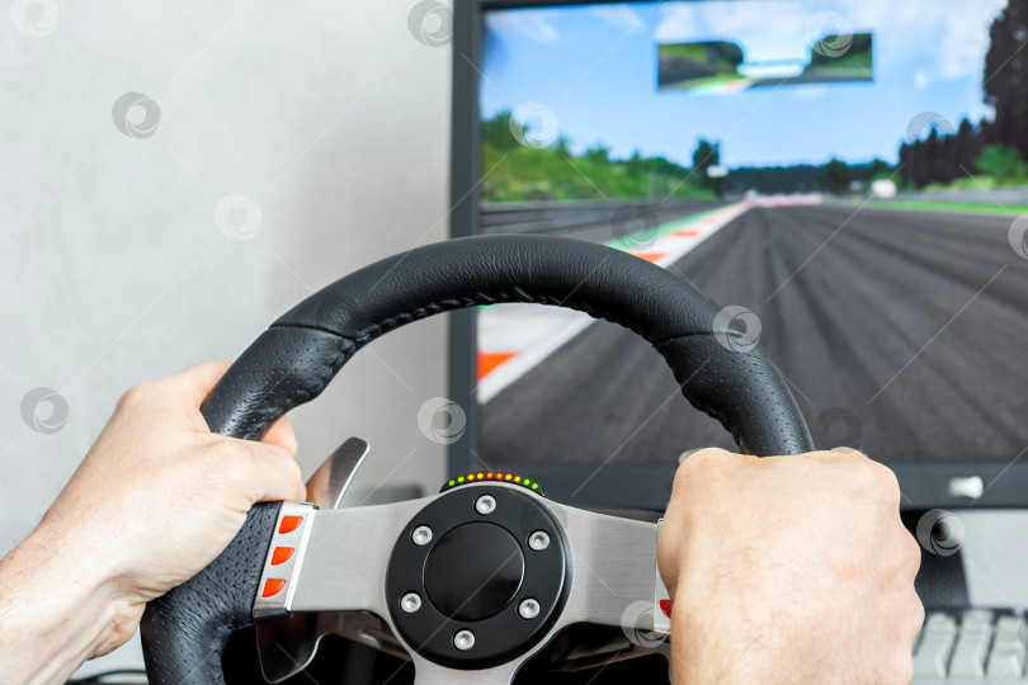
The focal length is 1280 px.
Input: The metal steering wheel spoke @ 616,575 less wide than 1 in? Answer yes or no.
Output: No
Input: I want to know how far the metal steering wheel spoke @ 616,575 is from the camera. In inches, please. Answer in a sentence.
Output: Seen from the camera, the metal steering wheel spoke @ 616,575 lies at a depth of 20.7 in.
